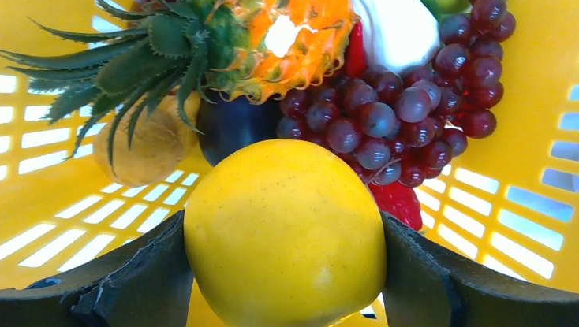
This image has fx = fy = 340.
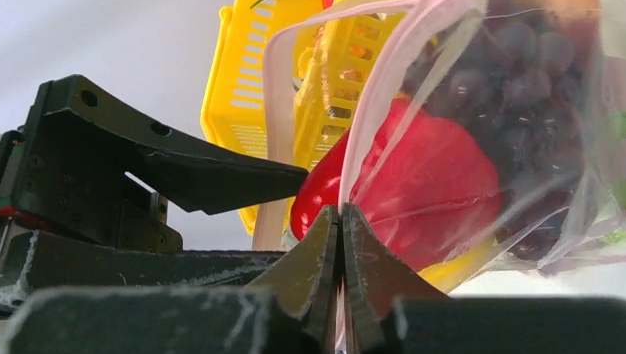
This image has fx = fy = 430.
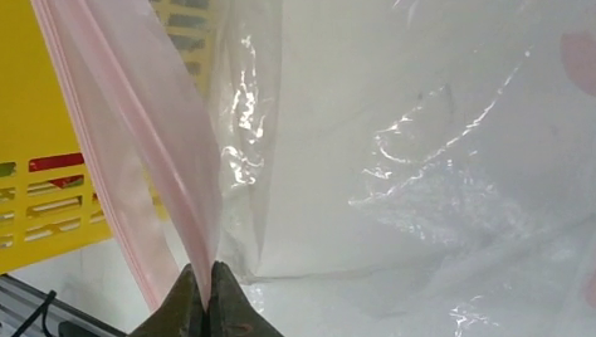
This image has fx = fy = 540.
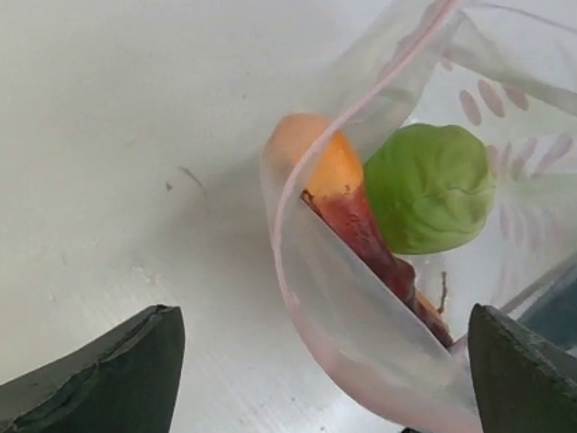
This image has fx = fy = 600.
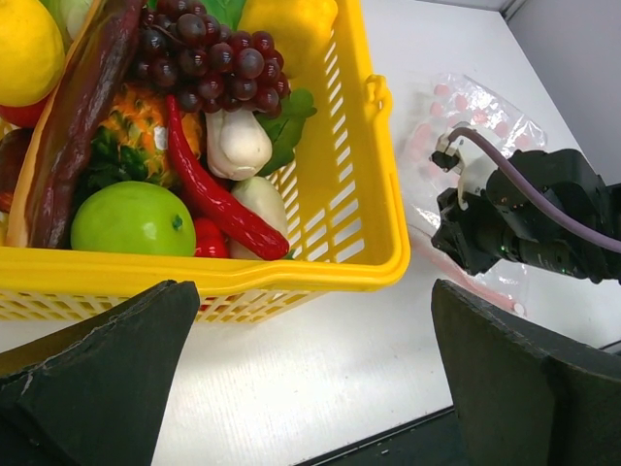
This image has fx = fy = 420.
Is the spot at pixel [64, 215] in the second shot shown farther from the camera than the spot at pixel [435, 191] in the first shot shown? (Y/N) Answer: N
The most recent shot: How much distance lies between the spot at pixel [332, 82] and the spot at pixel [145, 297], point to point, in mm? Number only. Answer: 291
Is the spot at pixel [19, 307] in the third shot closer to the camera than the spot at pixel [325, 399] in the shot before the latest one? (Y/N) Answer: N
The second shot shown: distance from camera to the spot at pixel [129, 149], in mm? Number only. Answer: 192
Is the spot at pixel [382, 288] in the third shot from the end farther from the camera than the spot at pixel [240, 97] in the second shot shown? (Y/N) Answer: N
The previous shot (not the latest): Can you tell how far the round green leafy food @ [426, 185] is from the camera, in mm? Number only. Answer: 327
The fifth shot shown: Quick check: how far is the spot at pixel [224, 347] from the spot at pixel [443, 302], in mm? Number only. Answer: 340
